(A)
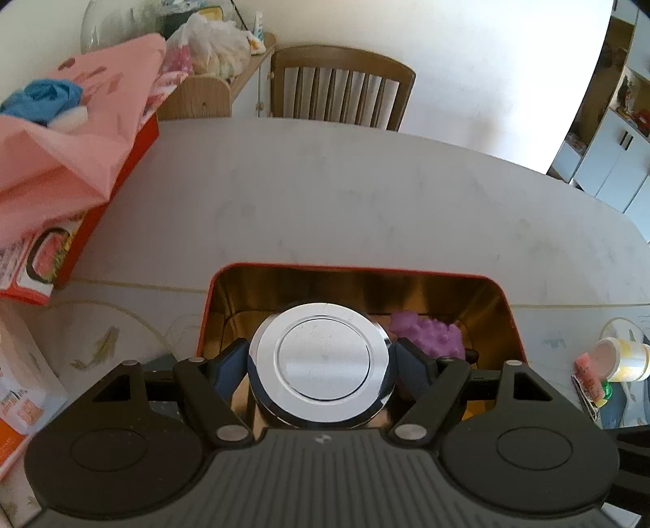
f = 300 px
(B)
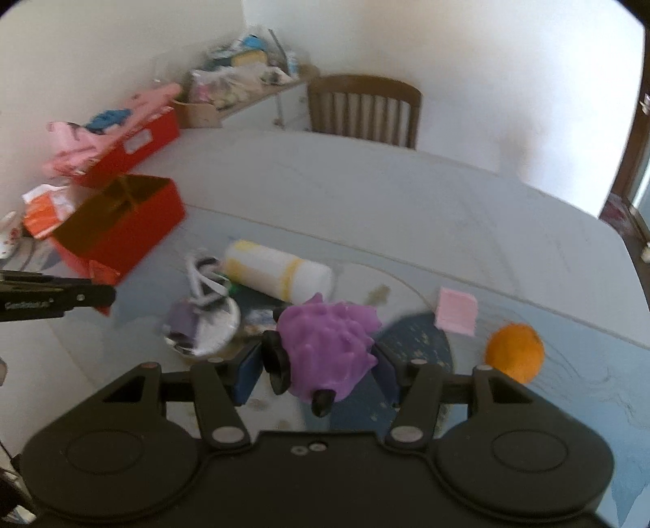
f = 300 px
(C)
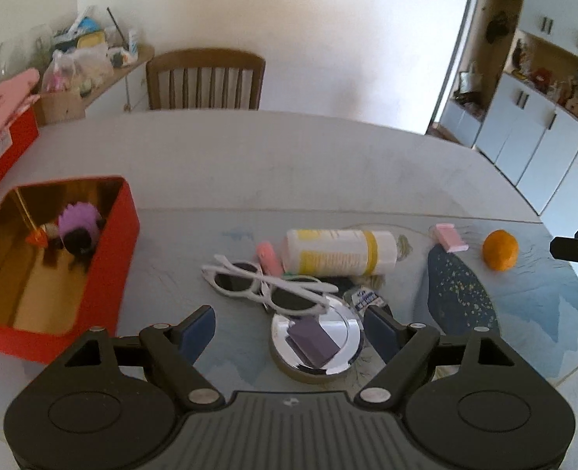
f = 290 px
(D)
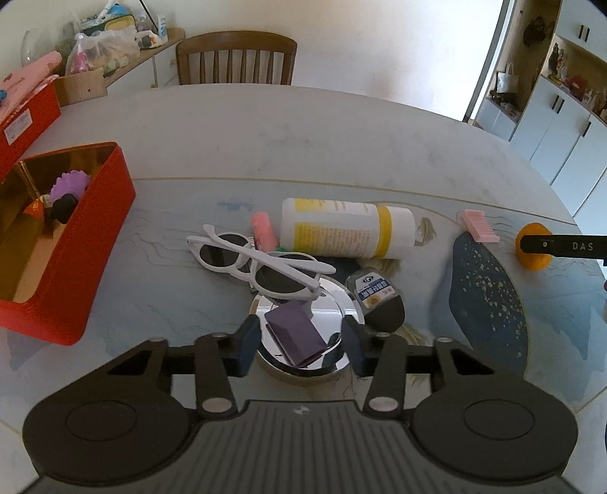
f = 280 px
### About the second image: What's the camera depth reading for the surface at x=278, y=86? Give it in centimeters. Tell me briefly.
90.2 centimeters.

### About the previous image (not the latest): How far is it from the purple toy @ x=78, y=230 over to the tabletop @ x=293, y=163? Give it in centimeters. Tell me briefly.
Estimated: 30.5 centimeters.

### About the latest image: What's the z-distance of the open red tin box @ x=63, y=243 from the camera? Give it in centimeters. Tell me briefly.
Depth: 14.7 centimeters.

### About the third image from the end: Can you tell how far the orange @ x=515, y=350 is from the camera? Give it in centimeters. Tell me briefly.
About 19.5 centimeters.

